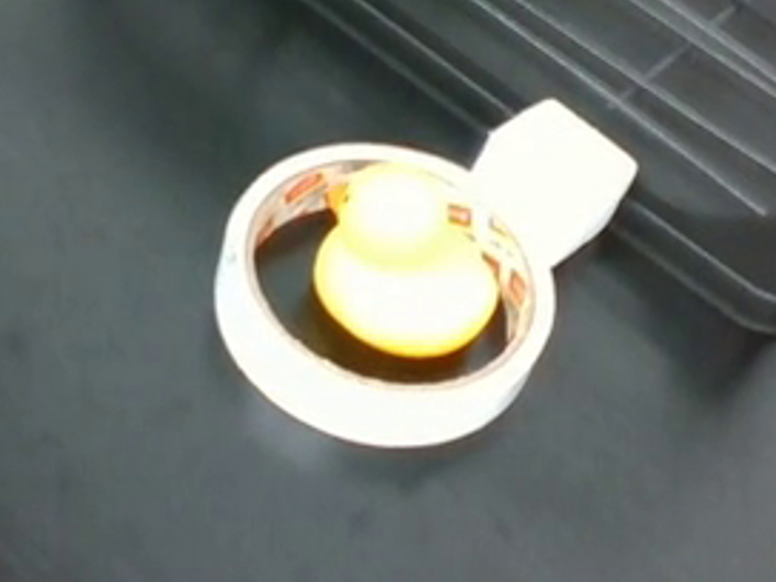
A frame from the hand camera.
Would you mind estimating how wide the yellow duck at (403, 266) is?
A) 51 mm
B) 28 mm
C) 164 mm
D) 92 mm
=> A
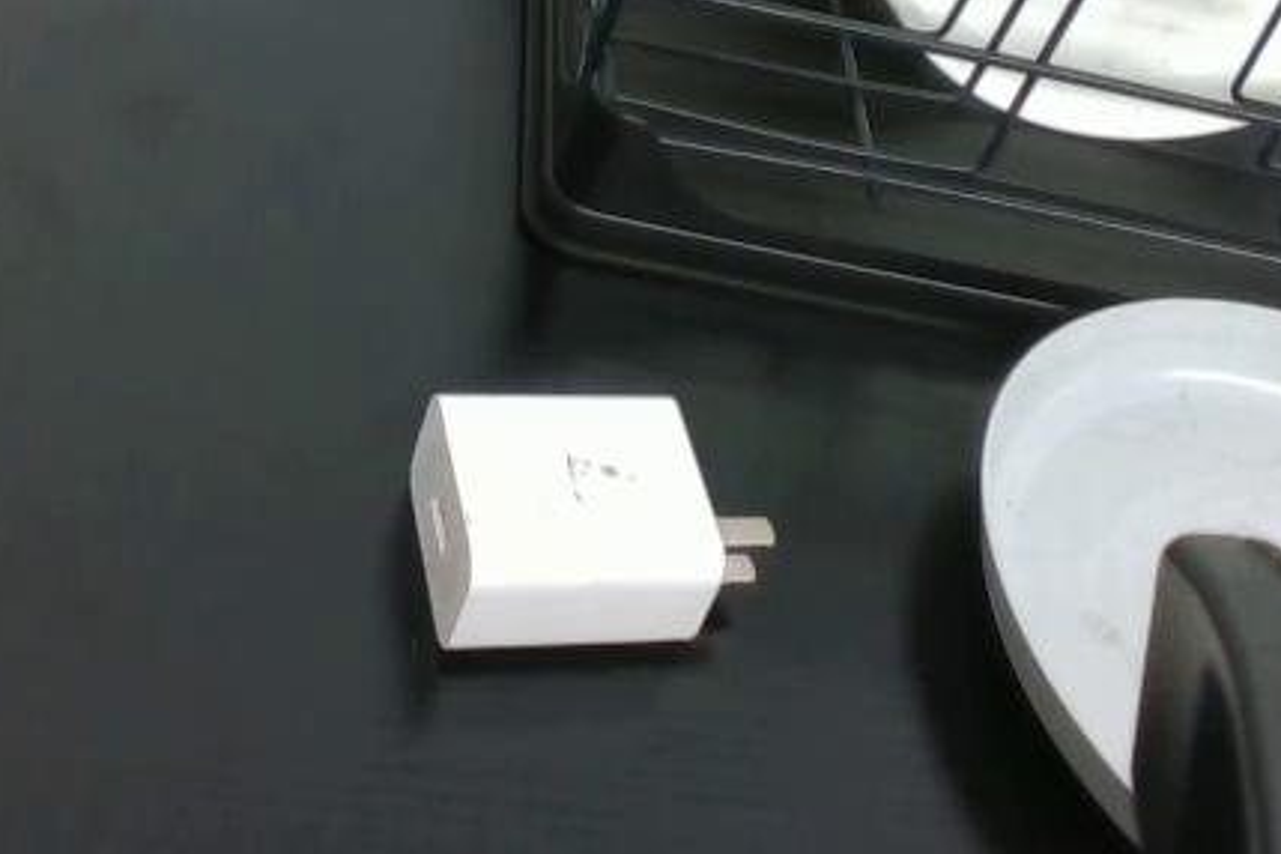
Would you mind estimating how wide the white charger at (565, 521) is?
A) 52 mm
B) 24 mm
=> A
